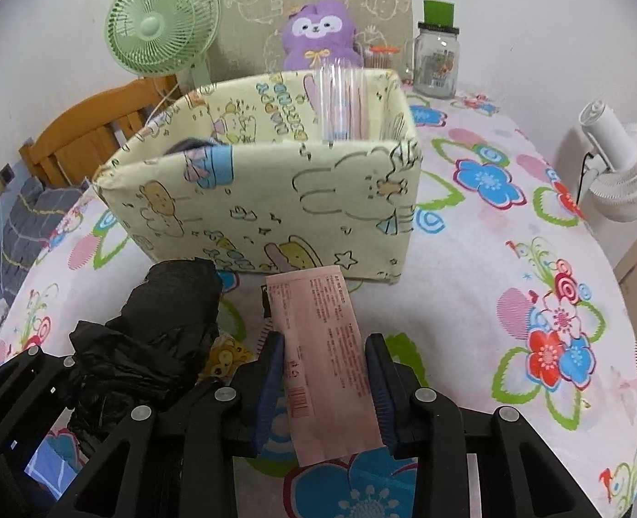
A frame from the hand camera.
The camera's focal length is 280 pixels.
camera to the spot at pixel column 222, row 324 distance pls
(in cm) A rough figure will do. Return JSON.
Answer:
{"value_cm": 17}
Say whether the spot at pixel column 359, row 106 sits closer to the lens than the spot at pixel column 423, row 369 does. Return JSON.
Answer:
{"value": false}
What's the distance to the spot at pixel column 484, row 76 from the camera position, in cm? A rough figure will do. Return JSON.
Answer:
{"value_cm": 45}
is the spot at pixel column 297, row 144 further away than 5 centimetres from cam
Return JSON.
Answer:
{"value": true}
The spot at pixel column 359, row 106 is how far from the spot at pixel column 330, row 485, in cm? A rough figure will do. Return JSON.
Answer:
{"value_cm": 25}
